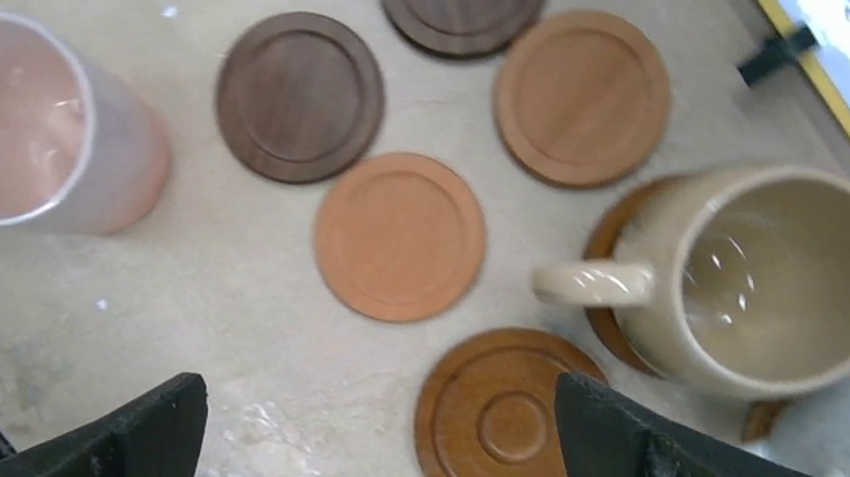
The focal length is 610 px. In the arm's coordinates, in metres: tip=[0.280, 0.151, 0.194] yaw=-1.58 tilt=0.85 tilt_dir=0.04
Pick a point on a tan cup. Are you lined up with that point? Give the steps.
Tan cup: pixel (732, 283)
Where the gripper would land if it went straight down: (400, 332)
Gap right in the image: about 0.172 m
Gap up in the image: about 0.026 m
Image right, in the arm's axes = (cos(yaw), sin(yaw)) = (cos(-1.58), sin(-1.58)) = (-0.009, -1.000)
Image up, in the arm's axes = (-sin(yaw), cos(yaw)) = (1.000, -0.009)
Move = gap right * image right + gap up * image up = 0.172 * (-0.009, -1.000) + 0.026 * (1.000, -0.009) = (0.024, -0.172) m
Target = tip + move = (0.280, 0.151) + (0.024, -0.172) = (0.304, -0.021) m
Length of the move = sqrt(0.024^2 + (-0.172)^2) = 0.174 m
Lined up (within 0.02 m)? 0.174 >= 0.02, so no
